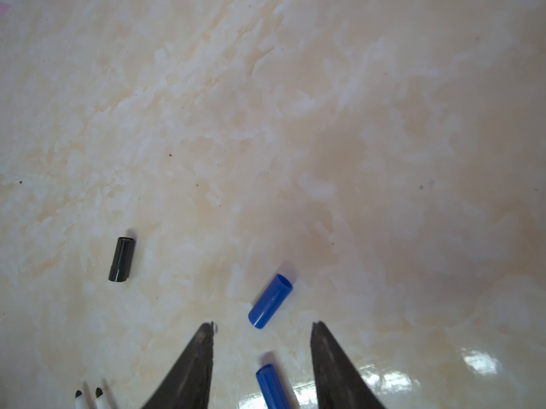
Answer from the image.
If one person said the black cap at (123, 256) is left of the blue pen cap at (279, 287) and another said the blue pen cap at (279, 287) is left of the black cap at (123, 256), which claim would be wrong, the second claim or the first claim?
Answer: the second claim
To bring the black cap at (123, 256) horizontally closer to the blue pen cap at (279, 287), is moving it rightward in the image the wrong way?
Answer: no
